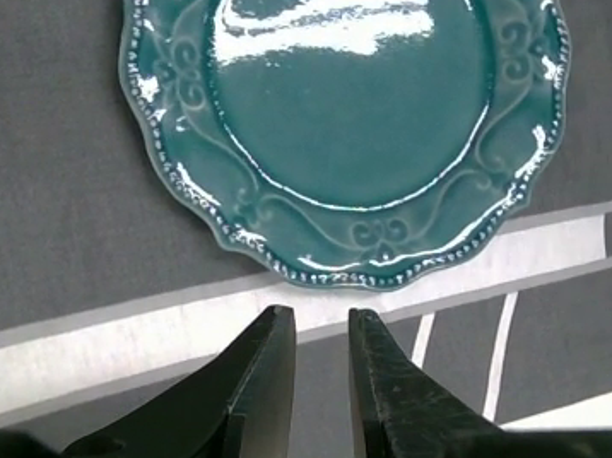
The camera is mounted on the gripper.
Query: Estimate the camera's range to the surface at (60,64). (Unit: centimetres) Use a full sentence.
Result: The estimated depth of the surface at (60,64) from the camera is 27.8cm.
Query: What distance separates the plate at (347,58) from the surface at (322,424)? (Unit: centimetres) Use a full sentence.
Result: The actual distance between the plate at (347,58) and the surface at (322,424) is close to 17.3cm.
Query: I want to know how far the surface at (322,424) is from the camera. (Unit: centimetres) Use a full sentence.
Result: The surface at (322,424) has a depth from the camera of 32.1cm.
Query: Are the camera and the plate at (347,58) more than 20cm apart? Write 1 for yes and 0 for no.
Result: 1
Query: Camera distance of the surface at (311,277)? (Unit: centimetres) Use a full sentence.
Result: The photo places the surface at (311,277) at a depth of 29.7cm.
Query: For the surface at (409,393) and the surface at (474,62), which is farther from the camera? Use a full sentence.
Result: Checking the surface at (409,393) against the surface at (474,62), the farther from the camera turns out to be the surface at (474,62).
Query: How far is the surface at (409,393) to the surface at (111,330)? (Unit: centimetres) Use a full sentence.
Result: In the real scene, the surface at (409,393) and the surface at (111,330) are separated by 22.1cm, point to point.
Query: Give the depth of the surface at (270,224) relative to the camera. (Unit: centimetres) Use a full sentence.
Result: The surface at (270,224) has a depth from the camera of 29.3cm.
